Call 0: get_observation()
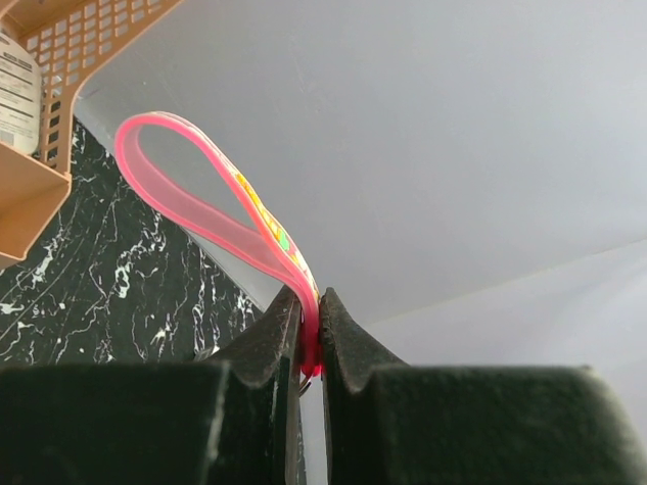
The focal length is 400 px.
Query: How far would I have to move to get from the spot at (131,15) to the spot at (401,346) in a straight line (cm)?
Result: 81.2
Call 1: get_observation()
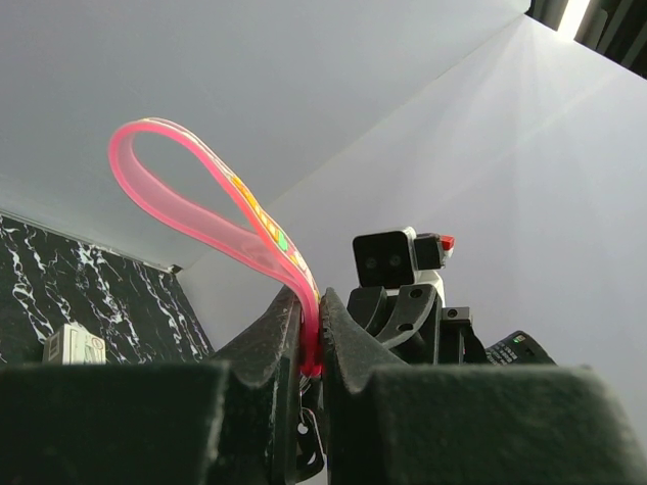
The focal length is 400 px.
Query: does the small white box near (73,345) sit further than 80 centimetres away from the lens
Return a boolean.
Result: false
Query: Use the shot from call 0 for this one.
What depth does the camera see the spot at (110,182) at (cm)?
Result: 53.9
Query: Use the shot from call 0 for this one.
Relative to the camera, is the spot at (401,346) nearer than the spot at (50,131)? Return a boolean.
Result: false
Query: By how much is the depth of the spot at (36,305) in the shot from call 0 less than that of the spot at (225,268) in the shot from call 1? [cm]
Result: 53.5
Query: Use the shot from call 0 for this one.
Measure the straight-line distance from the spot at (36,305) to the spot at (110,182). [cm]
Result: 22.4
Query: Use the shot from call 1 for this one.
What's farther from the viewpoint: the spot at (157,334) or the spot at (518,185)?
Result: spot at (518,185)
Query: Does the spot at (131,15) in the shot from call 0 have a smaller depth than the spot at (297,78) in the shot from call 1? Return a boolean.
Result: true
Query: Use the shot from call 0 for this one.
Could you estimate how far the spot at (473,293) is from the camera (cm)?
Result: 95.7
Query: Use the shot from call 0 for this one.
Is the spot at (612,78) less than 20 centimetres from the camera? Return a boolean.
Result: false
